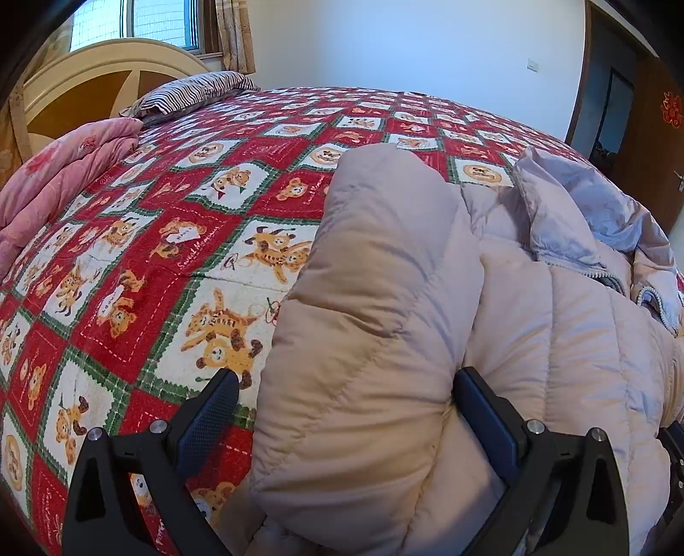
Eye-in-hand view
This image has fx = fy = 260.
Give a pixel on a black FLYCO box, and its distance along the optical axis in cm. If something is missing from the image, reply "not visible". not visible
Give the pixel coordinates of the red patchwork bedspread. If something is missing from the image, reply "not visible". (x=171, y=223)
